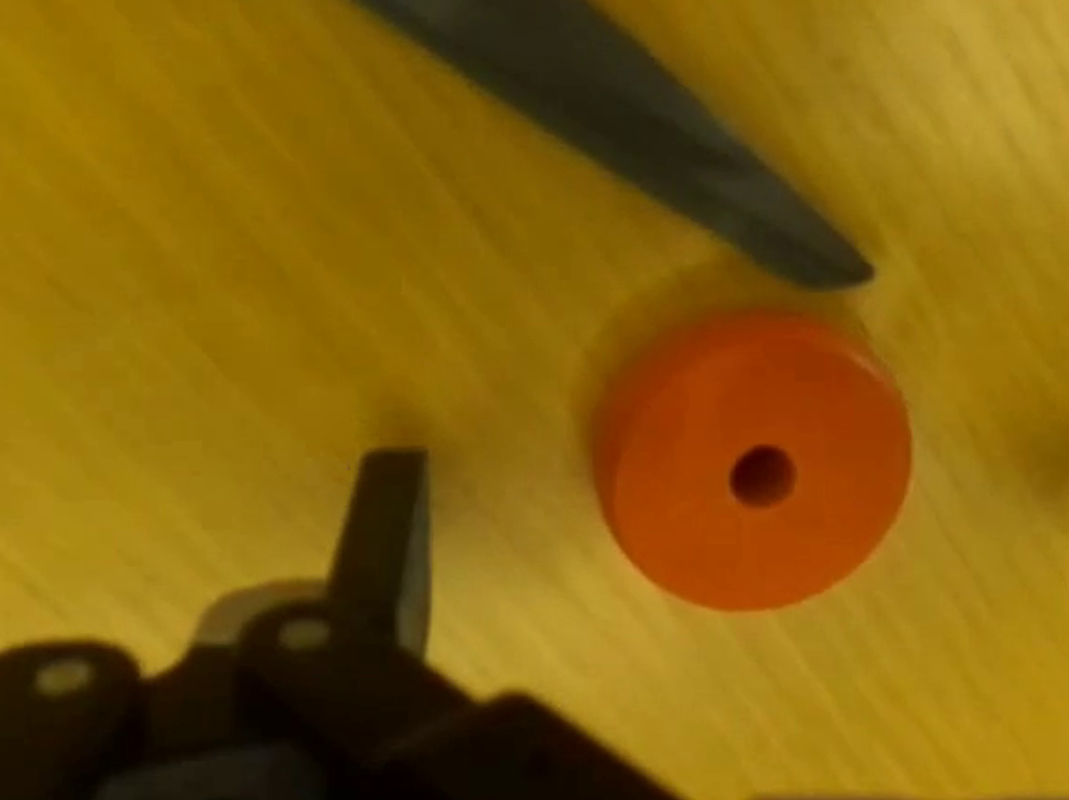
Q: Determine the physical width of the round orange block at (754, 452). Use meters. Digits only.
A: 0.037
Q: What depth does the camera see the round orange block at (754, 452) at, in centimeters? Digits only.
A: 16.3
